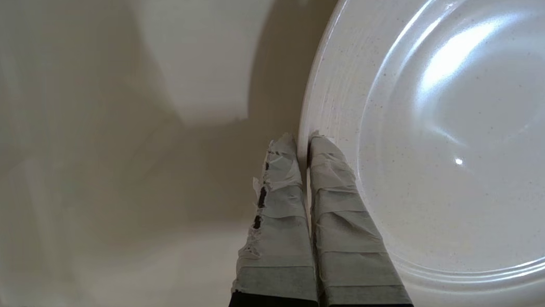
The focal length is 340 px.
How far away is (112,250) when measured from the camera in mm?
158

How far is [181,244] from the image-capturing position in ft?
0.524

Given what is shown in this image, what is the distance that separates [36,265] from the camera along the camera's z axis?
157 mm

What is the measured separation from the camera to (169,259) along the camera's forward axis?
162 millimetres

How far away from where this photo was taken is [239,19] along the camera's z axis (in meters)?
0.128
